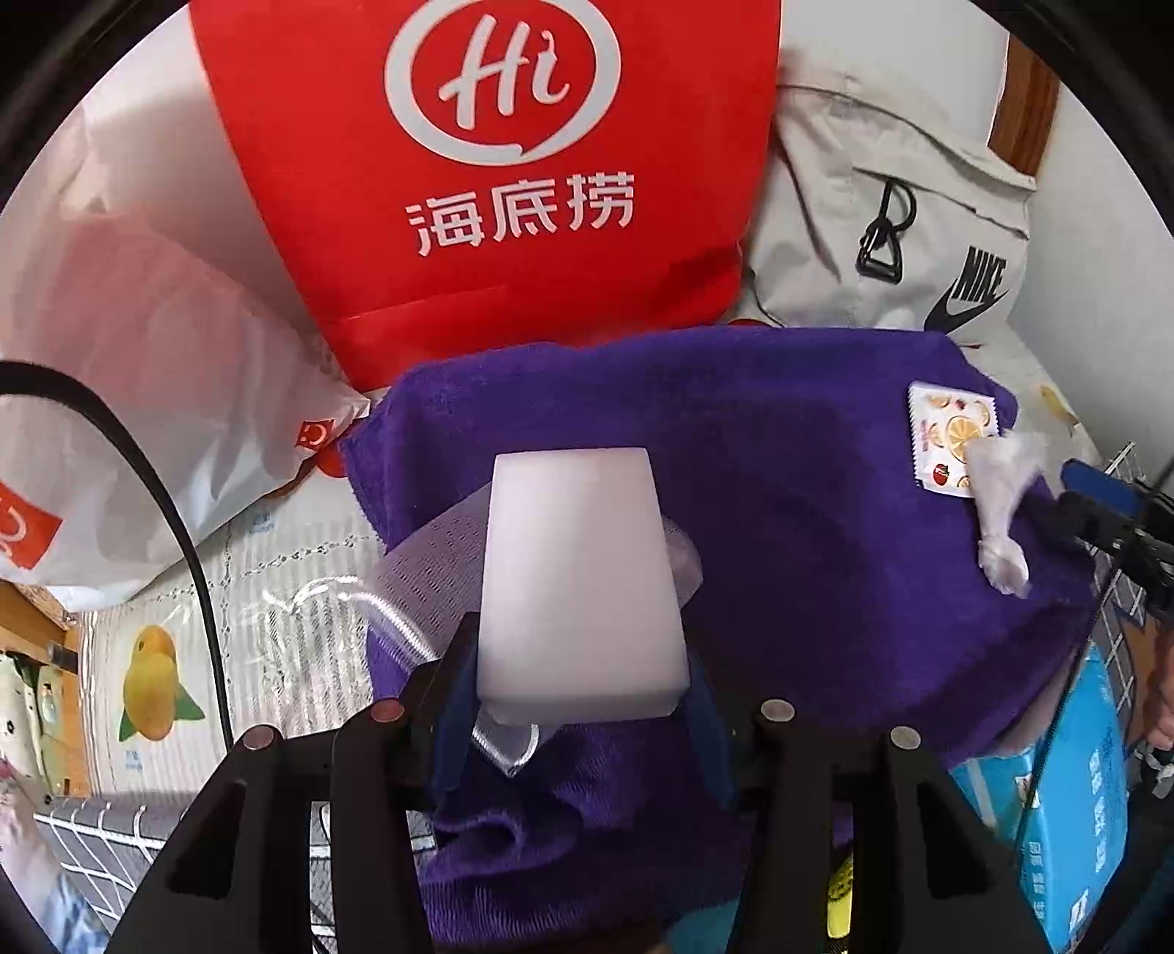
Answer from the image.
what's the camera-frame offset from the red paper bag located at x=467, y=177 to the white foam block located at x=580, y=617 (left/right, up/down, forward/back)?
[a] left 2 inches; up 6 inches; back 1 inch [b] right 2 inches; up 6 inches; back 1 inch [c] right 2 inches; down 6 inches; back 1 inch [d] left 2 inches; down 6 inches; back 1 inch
[c]
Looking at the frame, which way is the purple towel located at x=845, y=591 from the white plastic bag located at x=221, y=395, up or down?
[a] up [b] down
[b]
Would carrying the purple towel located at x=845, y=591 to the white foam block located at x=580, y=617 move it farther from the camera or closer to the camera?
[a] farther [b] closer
[b]
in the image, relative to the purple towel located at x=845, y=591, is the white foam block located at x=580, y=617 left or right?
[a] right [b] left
[b]
